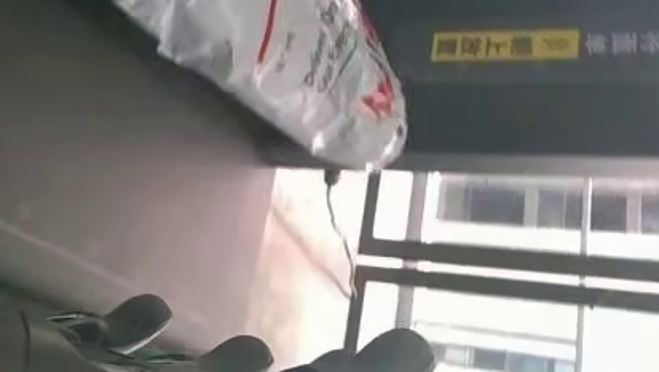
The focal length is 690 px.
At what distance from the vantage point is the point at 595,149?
444 millimetres

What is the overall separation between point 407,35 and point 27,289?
0.322 metres

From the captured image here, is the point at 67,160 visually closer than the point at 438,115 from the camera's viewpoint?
Yes

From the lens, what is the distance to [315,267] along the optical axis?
728mm

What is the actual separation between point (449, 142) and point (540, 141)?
56 mm

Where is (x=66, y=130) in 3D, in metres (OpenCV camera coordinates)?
(-0.123, -0.026, 0.309)

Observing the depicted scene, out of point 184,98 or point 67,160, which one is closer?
point 67,160

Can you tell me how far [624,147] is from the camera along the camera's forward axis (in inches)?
17.27

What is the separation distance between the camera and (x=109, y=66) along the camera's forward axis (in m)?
0.336

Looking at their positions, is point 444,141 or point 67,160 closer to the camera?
point 67,160

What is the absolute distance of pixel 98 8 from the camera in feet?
1.074

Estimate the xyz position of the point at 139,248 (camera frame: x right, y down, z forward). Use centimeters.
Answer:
(-10.4, 3.4, 36.8)

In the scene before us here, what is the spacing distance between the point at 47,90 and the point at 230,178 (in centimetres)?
18.6

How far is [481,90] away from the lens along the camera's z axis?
0.476 meters

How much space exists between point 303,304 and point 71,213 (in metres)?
0.414

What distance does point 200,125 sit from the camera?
426 millimetres

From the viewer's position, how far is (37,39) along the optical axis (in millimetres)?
289

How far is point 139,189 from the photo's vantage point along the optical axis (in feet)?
1.201

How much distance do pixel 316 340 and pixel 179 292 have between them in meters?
0.363

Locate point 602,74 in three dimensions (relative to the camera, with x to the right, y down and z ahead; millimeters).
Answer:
(171, -71, 457)

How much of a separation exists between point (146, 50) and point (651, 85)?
0.307 meters
